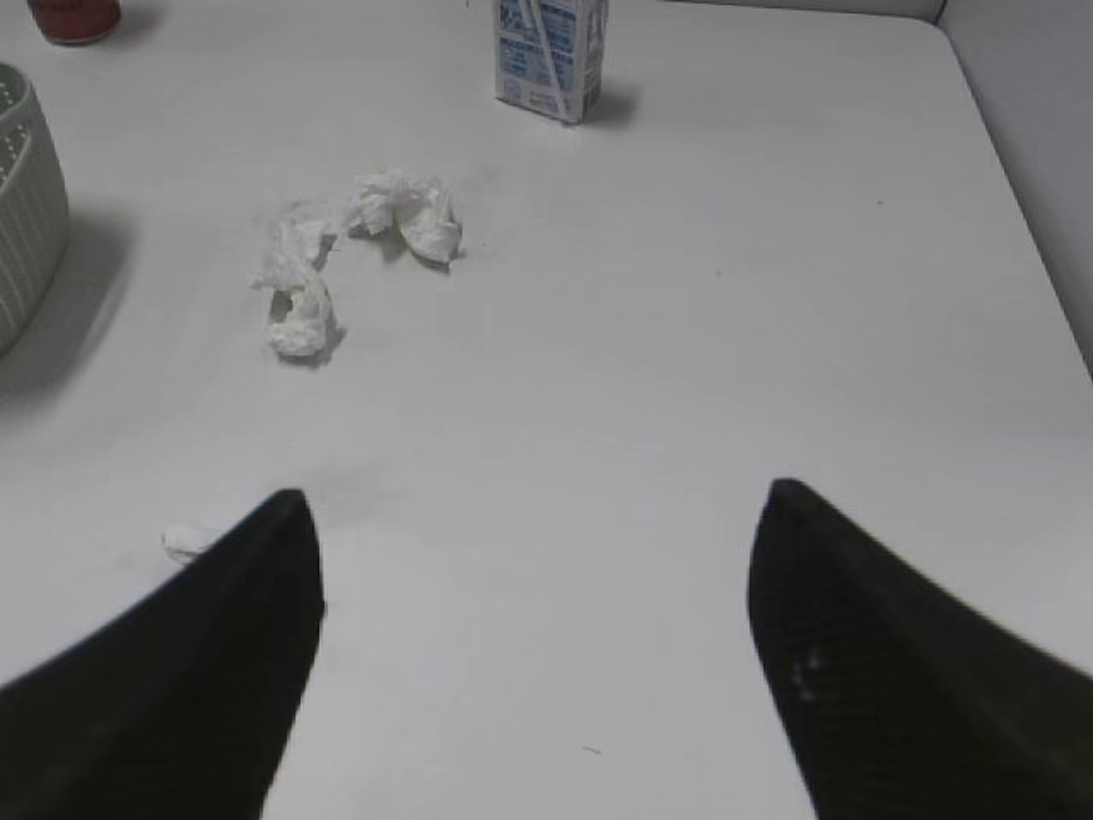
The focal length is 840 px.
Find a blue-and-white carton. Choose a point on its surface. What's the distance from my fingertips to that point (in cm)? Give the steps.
Where the fingertips would meet: at (542, 554), depth ≈ 12.1 cm
Blue-and-white carton: at (552, 81), depth ≈ 52.9 cm
Ahead = object depth - fingertip depth = 52.9 - 12.1 = 40.8 cm
Right of the fingertips ≈ 0.3 cm
Down from the fingertips ≈ -21.3 cm
Total distance = sqrt(ahead^2 + right^2 + down^2) = sqrt(40.8^2 + 0.3^2 + (-21.3)^2) = 46.0 cm
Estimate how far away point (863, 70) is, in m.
0.594
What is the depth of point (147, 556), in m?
0.355
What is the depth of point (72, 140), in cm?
53.0
